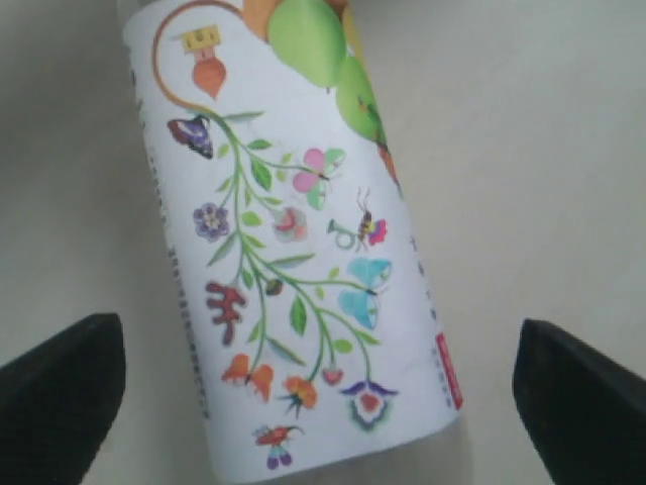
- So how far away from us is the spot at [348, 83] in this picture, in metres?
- 0.119 m
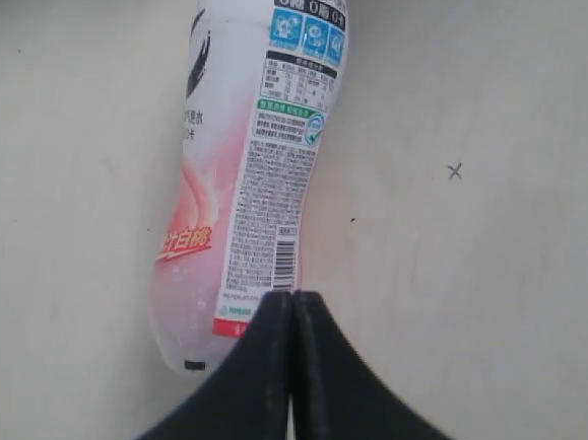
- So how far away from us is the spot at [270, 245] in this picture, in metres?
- 0.201 m
